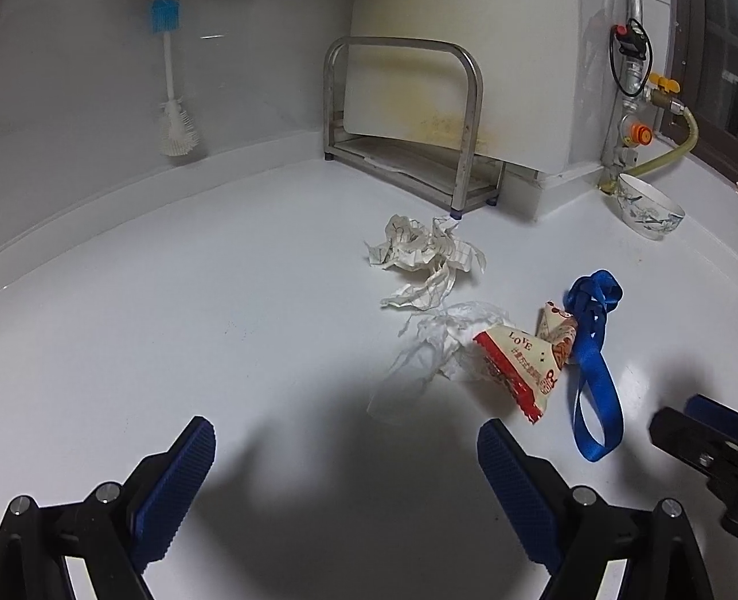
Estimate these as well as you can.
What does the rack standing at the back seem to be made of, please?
The rack seems to be made of metal.
Looking at this photo, what's the depth of the glossy white counter at (117, 342)? In centimeters, please. Leave out the unit.
19.0
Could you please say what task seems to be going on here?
A robot seems to be clearing litter from a white surface.
Please compare pixel (396, 350) and pixel (301, 413) and say which is nearer to the camera.
pixel (301, 413)
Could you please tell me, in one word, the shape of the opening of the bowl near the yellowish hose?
Round
